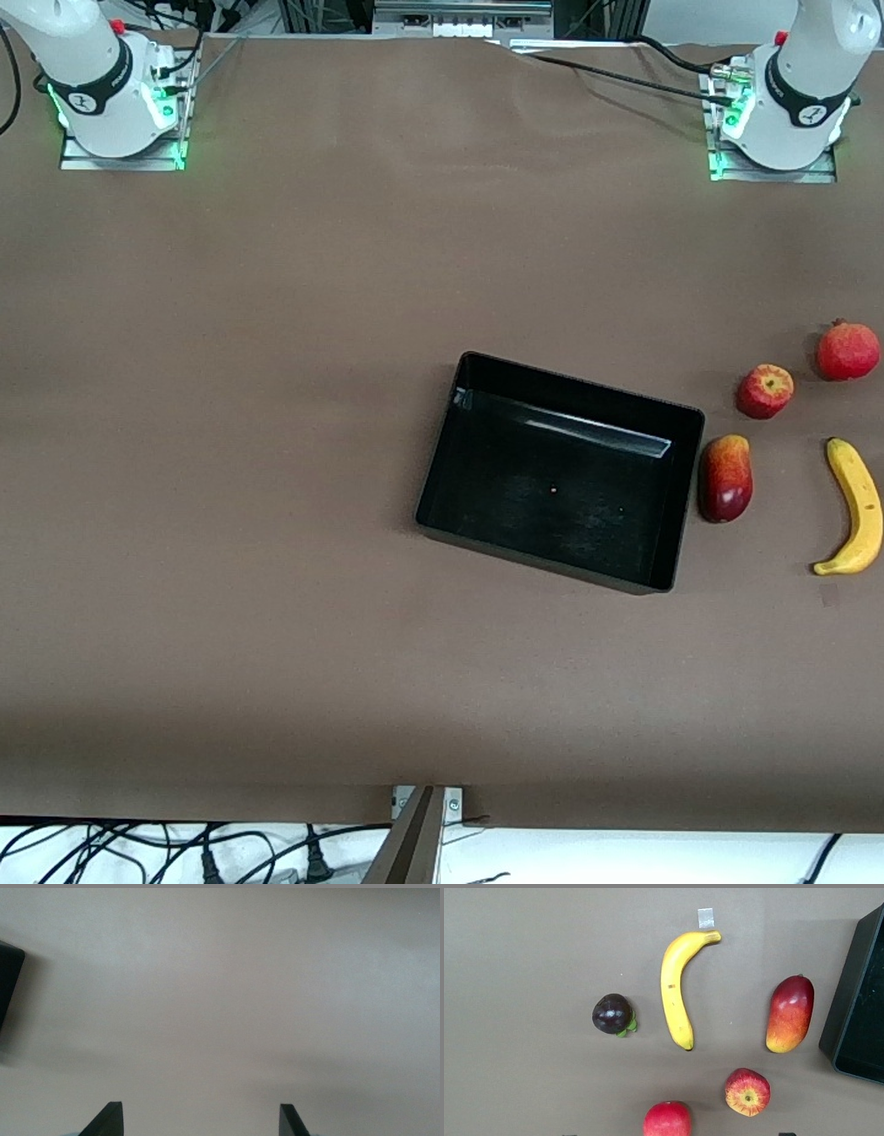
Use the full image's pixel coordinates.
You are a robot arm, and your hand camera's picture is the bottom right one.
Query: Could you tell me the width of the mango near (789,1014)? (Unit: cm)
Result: 6
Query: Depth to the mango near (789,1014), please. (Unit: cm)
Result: 49
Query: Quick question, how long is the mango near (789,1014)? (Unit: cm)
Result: 12
